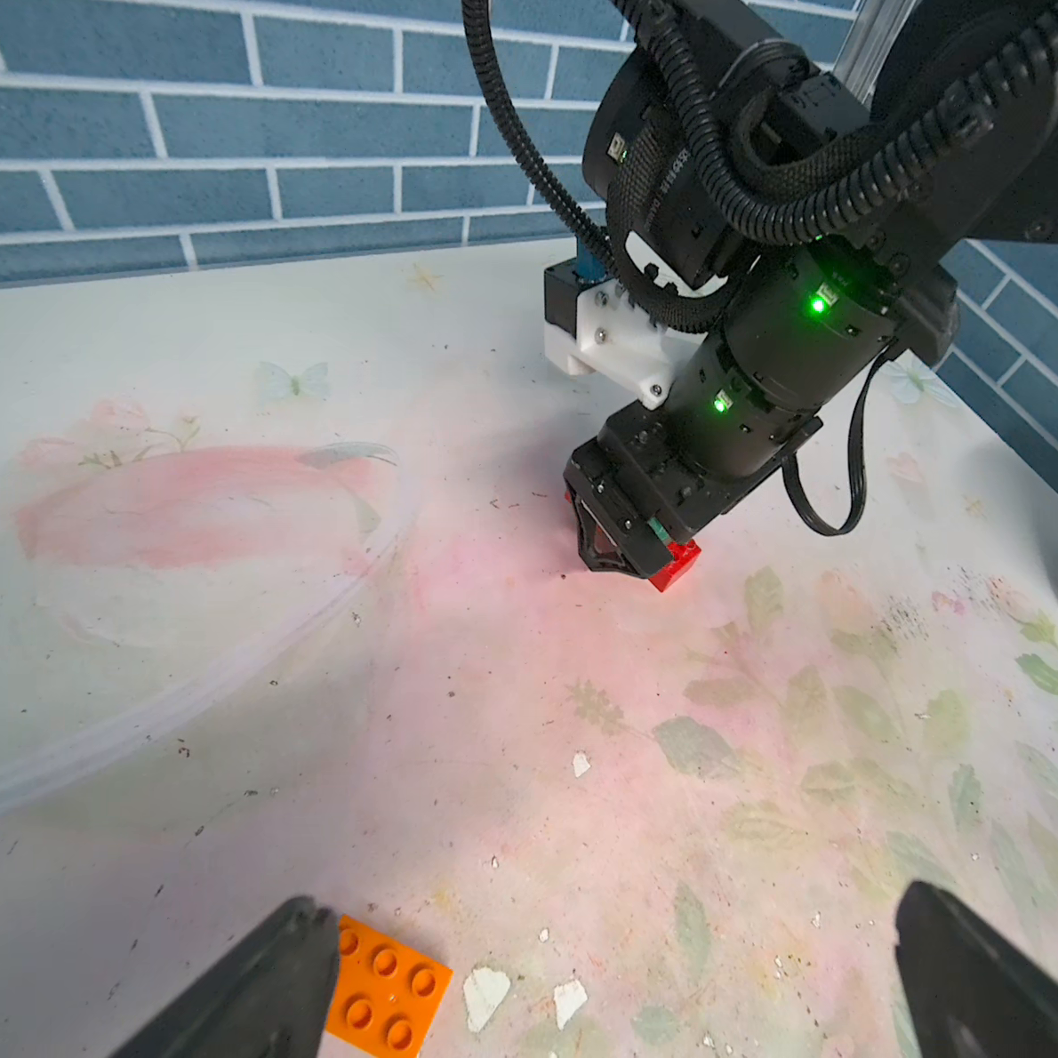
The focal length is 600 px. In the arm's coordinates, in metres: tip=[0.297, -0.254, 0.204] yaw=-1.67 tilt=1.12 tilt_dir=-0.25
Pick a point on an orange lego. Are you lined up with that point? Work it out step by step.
Orange lego: pixel (394, 985)
Where the gripper would land if lowered straight down: (478, 977)
Error right in the picture ≈ -0.033 m
Error up in the picture ≈ -0.004 m
Picture right, in the arm's axes = (cos(yaw), sin(yaw)) = (cos(-1.67), sin(-1.67)) = (-0.099, -0.995)
Picture up, in the arm's axes = (-sin(yaw), cos(yaw)) = (0.995, -0.099)
Move = error right * picture right + error up * picture up = -0.033 * (-0.099, -0.995) + (-0.004) * (0.995, -0.099) = (-0.001, 0.033) m
Target = tip + move = (0.297, -0.254) + (-0.001, 0.033) = (0.296, -0.221) m
Length of the move = sqrt((-0.001)^2 + 0.033^2) = 0.033 m
Lined up (within 0.02 m)? 0.033 >= 0.02, so no
